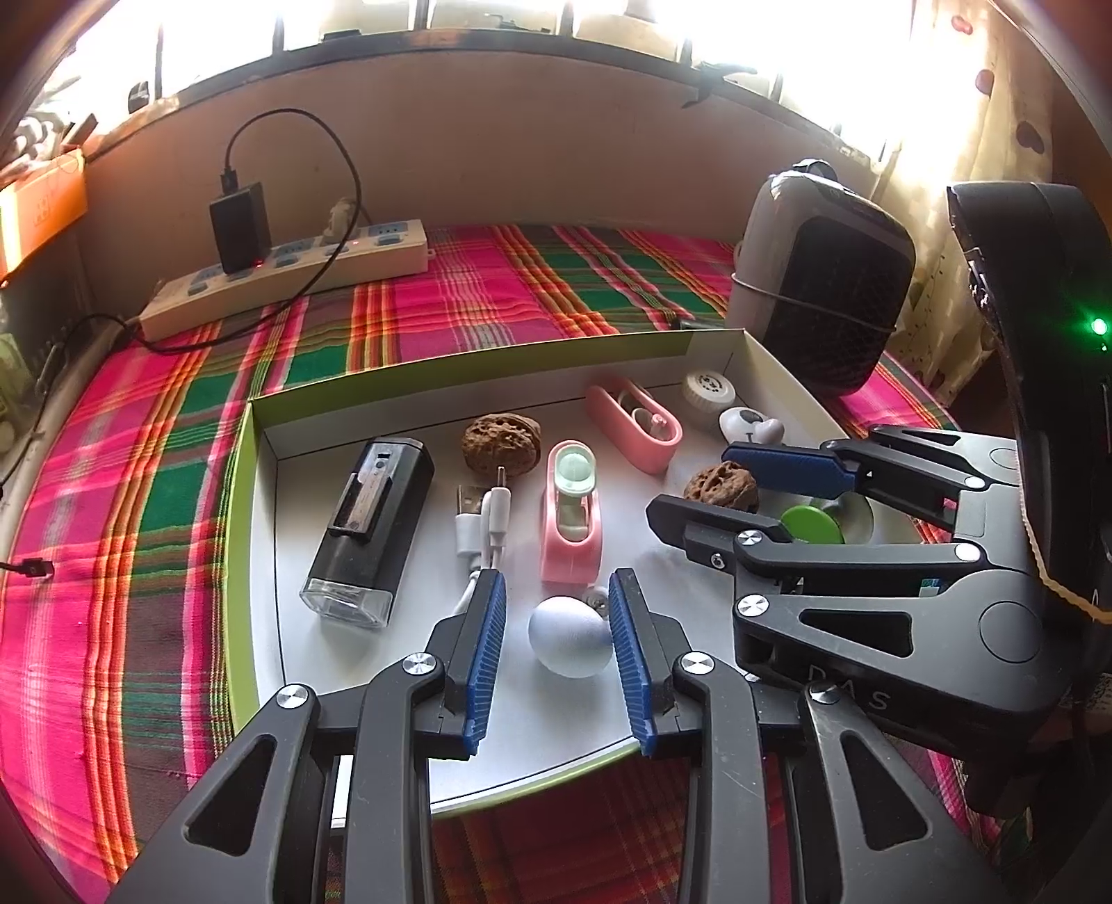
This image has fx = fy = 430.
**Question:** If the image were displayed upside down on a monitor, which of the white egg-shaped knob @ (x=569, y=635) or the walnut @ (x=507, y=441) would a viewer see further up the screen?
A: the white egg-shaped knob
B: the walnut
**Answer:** A

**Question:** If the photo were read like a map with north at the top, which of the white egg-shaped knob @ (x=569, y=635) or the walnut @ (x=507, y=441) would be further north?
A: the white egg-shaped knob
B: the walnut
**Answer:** B

